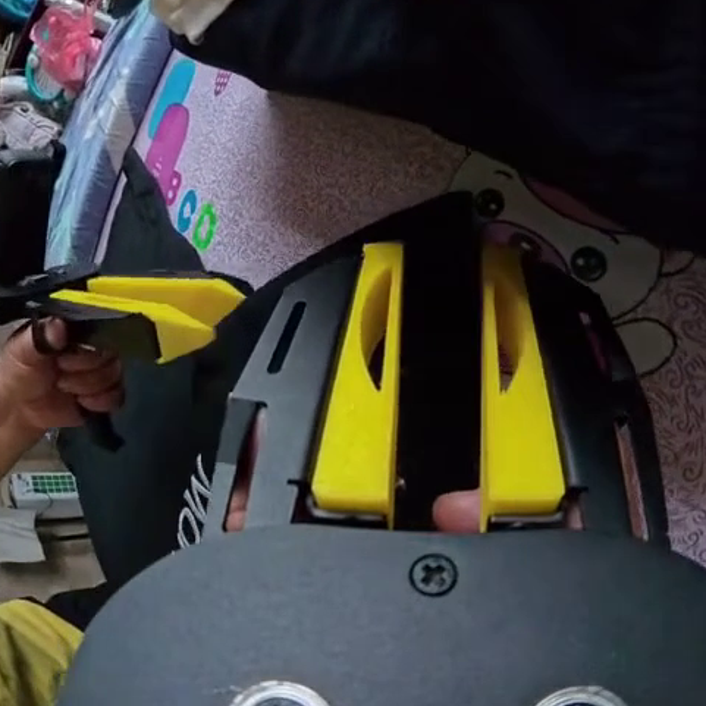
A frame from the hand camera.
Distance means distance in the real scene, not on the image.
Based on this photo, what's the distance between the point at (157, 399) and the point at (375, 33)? around 41.3 centimetres
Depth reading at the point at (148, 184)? around 47.3 centimetres
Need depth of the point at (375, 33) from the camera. around 8.4 centimetres
